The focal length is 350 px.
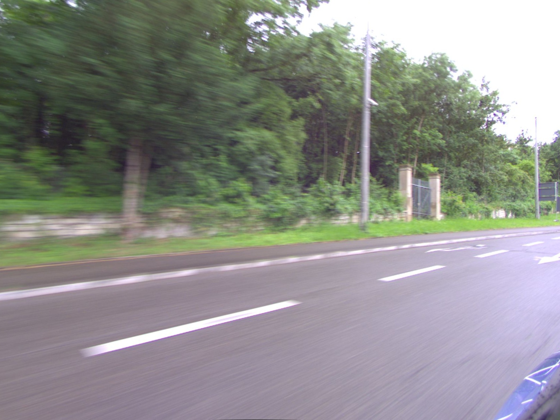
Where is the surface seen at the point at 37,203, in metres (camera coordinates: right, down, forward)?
(-6.79, -0.17, 9.30)

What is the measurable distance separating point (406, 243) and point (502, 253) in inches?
127

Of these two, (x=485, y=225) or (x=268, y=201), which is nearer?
(x=268, y=201)

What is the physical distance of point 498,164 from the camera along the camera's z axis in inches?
1703

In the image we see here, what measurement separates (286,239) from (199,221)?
3.46m

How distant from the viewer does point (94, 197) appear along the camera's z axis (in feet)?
35.4

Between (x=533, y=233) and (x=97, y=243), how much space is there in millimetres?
24778

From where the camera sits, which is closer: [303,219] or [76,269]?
[76,269]

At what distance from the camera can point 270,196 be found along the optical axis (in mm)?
15690

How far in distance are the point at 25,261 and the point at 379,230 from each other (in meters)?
14.8

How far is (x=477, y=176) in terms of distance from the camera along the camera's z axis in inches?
1586

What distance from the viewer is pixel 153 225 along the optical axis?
11.7m

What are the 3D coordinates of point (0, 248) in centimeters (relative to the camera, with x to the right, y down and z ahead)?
(-700, 92, 826)

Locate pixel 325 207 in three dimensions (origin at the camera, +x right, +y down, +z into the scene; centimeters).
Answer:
(225, -12, 1768)

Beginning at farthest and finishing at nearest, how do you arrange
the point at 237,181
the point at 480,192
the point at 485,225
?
the point at 480,192 → the point at 485,225 → the point at 237,181

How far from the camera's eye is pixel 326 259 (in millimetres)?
10458

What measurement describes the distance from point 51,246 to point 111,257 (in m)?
1.65

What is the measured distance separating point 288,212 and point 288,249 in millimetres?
4289

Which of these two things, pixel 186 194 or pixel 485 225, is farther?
pixel 485 225

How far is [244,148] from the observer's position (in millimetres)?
15289

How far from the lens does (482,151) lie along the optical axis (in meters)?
39.4

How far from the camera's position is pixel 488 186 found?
40.3 m

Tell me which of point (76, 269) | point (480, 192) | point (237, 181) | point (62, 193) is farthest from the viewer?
point (480, 192)
